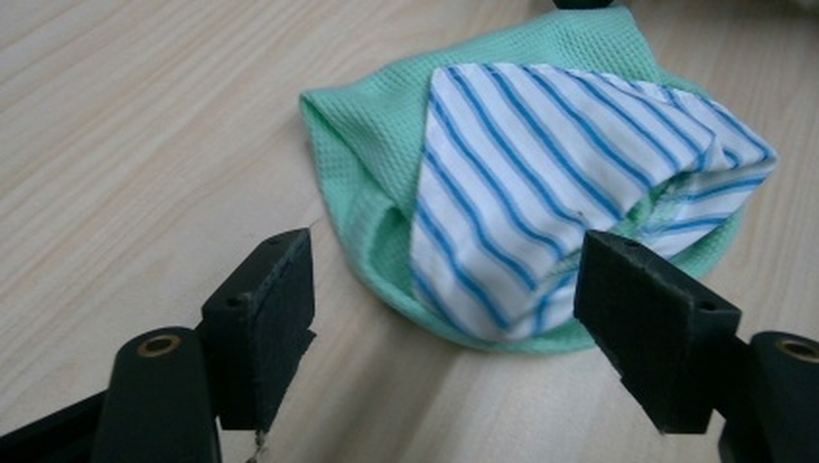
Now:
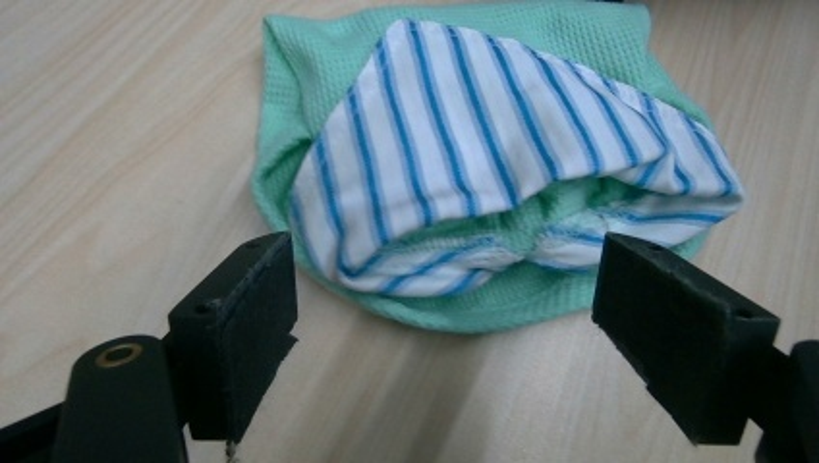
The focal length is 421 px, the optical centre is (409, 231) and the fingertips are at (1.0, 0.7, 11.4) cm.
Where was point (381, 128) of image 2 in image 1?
[469, 179]
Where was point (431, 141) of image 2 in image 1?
[516, 179]
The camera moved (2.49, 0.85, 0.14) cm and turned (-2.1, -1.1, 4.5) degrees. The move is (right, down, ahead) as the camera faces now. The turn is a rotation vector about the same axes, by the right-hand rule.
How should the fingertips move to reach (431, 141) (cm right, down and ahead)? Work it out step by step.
Match in image 1: (516, 179)
Lens distortion: small
Without the rotation = (516, 179) rotated by (2.1, 1.1, -4.5) degrees = (520, 154)
Shift in x = 520 − 431 = 89 px
Pixels from centre = 520 − 409 = 111 px
Depth = (focal length × move right − pixels from centre × move ahead) / shift = (421 × 2.49 − 111 × 0.14) / 89 = (1048.29 − 15.54) / 89 = 1032.75 / 89 = 11.6 cm
Right of the camera = (x − centre x) × depth / focal length = (431 − 409) × 11.6 / 421 = 0.6 cm
Down from the camera = (y − centre y) × depth / focal length = (141 − 231) × 11.6 / 421 = -2.5 cm
From the fingertips = (right, down, depth) − fingertips = (0.6, -2.5, 11.6) − (1.0, 0.7, 11.4) = (-0.4, -3.2, 0.2) cm
Between the fingers? no
